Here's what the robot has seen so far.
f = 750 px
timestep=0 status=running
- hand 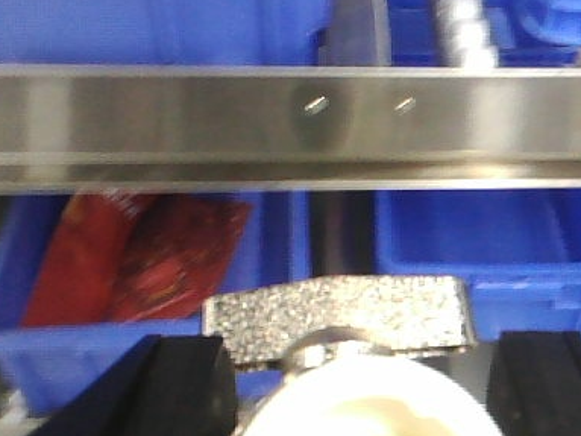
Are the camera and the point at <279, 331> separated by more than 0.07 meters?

yes

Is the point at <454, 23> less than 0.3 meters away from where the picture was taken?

no

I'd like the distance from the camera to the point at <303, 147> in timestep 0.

The distance between the lens and the point at <303, 147> in timestep 0 is 0.491 meters.

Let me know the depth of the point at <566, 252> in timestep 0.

The estimated depth of the point at <566, 252> in timestep 0 from the camera is 0.962 meters.

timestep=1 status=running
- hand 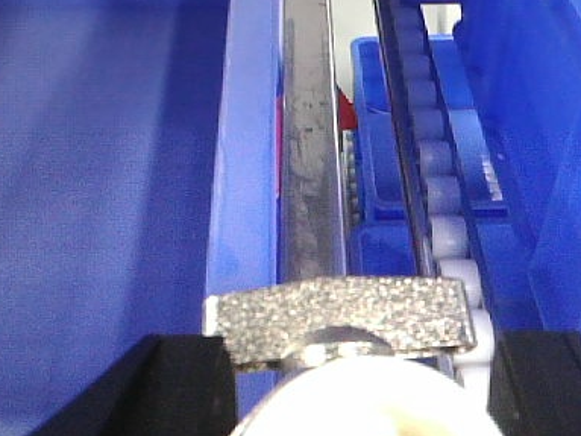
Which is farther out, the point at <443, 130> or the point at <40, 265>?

From the camera's viewpoint, the farther of the point at <443, 130> and the point at <40, 265> is the point at <443, 130>.

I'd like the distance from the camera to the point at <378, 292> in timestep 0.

Looking through the camera, the point at <378, 292> in timestep 0 is about 0.125 meters away.

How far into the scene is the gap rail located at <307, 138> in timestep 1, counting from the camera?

The camera is separated from the gap rail located at <307, 138> in timestep 1 by 0.409 meters.

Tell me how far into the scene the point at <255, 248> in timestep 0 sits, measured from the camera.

The distance between the lens and the point at <255, 248> in timestep 0 is 1.047 meters.

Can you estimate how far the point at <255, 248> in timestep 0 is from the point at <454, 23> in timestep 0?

The segment joining the point at <454, 23> in timestep 0 and the point at <255, 248> in timestep 0 has a length of 0.563 meters.

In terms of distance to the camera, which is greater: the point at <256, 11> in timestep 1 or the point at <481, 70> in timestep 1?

Of the point at <256, 11> in timestep 1 and the point at <481, 70> in timestep 1, the one farther from the camera is the point at <481, 70> in timestep 1.

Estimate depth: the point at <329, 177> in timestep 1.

The depth at the point at <329, 177> in timestep 1 is 0.395 meters.

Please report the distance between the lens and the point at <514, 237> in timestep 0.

The point at <514, 237> in timestep 0 lies at roughly 1.101 meters from the camera.

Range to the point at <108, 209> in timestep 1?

The point at <108, 209> in timestep 1 appears at a camera distance of 0.450 meters.

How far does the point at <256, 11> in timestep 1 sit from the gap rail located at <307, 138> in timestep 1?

The gap rail located at <307, 138> in timestep 1 and the point at <256, 11> in timestep 1 sit about 0.130 meters from each other.

